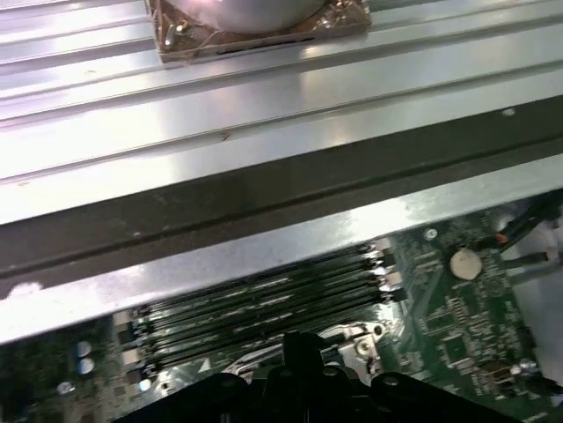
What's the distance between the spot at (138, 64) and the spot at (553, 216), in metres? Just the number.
0.317
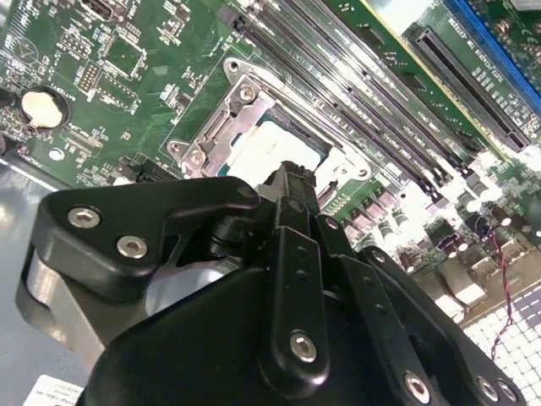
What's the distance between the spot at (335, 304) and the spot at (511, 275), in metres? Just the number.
0.183
